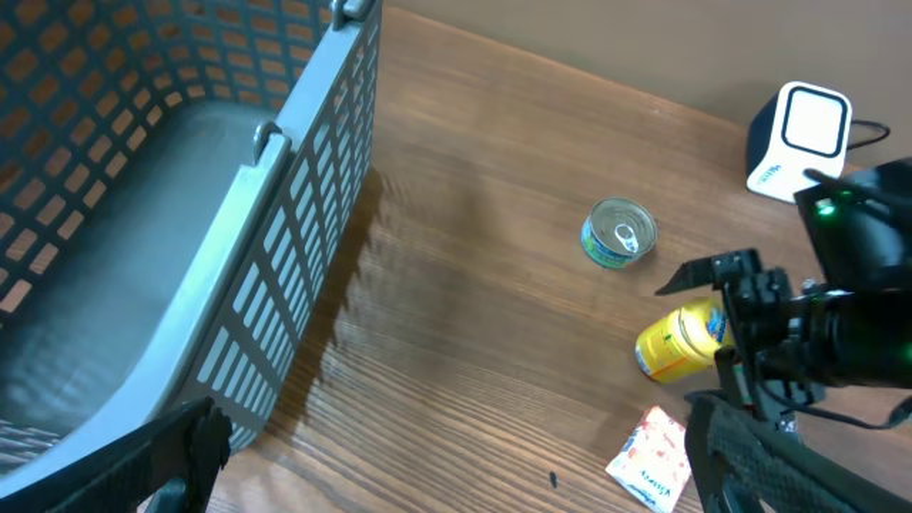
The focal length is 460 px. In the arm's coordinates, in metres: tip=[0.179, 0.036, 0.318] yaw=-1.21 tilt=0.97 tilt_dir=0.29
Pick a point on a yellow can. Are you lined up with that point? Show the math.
Yellow can: at (681, 342)
Spot straight below the gripper: (413, 492)
Error right in the picture ≈ 0.220 m
Error up in the picture ≈ 0.114 m
Picture right, in the arm's axes = (cos(yaw), sin(yaw)) = (cos(-1.21), sin(-1.21)) = (0.353, -0.936)
Picture up, in the arm's axes = (-sin(yaw), cos(yaw)) = (0.936, 0.353)
Move = error right × picture right + error up × picture up = 0.220 × (0.353, -0.936) + 0.114 × (0.936, 0.353) = (0.184, -0.166) m
Goal = tip + move = (0.179, 0.036) + (0.184, -0.166) = (0.363, -0.130) m
Distance to move = √(0.184² + (-0.166)²) = 0.248 m
Lined up (within 0.02 m)? 0.248 ≥ 0.02, so no
